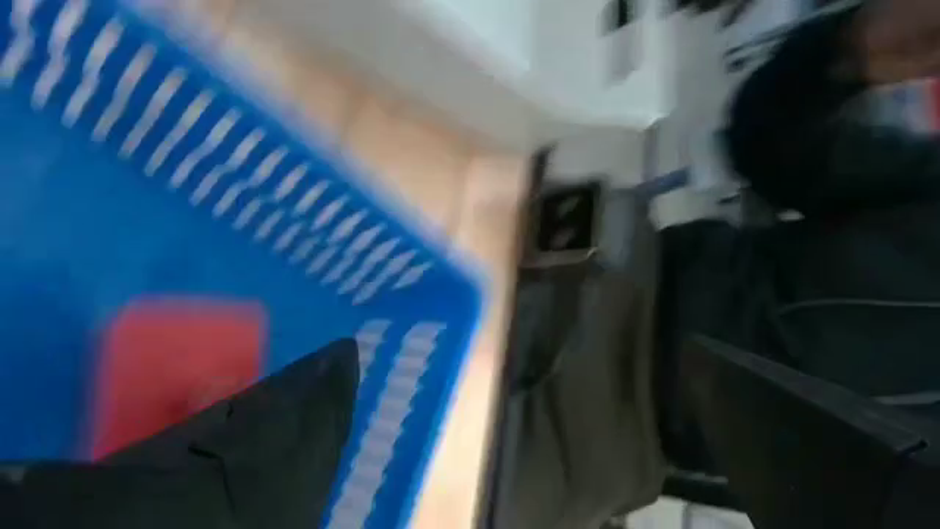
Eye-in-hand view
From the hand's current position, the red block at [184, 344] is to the left.
